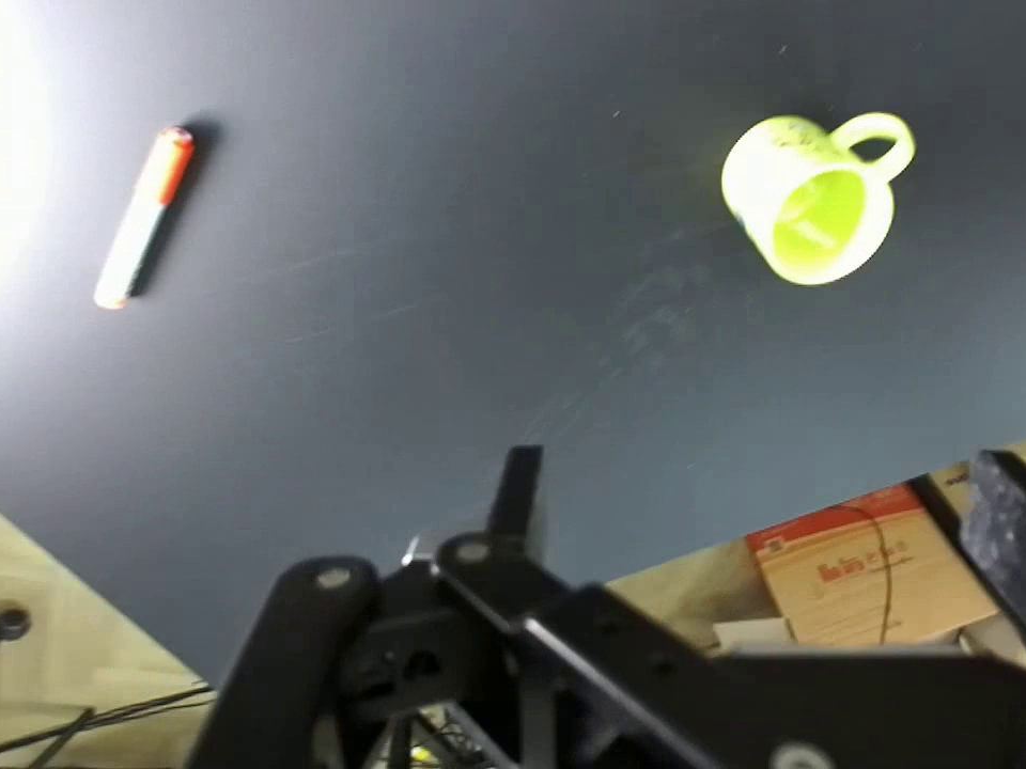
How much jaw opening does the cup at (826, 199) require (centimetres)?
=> roughly 11.4 centimetres
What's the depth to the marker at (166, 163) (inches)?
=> roughly 19.3 inches
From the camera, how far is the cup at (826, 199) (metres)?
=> roughly 0.556 metres
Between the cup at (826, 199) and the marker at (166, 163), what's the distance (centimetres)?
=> roughly 43.5 centimetres
